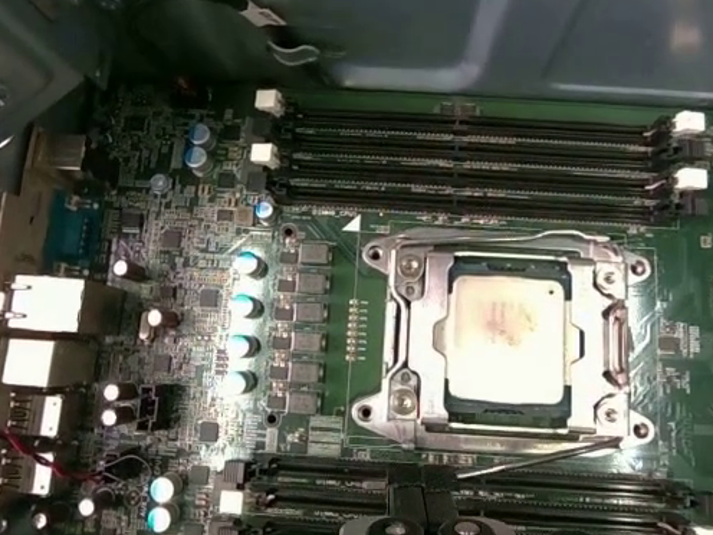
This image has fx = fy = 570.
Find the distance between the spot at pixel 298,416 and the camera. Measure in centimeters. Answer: About 19.9 cm
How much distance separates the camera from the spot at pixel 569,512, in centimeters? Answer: About 18.6 cm
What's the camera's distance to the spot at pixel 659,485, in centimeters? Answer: About 18.5 cm
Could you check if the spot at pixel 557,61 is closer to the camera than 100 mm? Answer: No
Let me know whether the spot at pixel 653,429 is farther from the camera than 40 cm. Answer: No
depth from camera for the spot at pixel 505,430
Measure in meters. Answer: About 0.188 m
